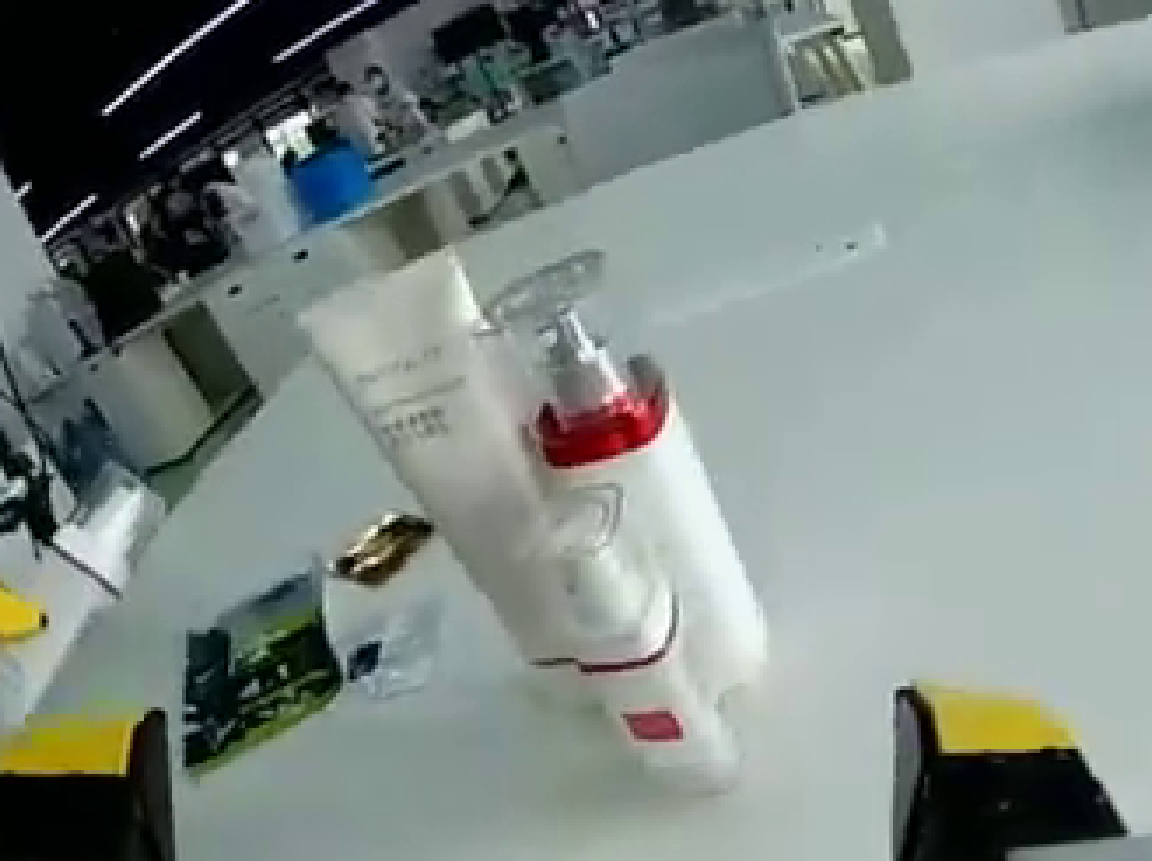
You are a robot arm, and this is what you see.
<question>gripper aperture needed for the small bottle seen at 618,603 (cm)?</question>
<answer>2.9 centimetres, roughly.</answer>
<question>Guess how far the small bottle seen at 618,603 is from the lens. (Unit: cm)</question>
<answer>Looks like 18.2 centimetres.</answer>
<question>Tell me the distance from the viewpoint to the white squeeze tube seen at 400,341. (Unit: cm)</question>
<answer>Close to 21.8 centimetres.</answer>
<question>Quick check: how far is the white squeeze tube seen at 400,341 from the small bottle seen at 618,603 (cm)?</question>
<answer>roughly 9.9 centimetres</answer>
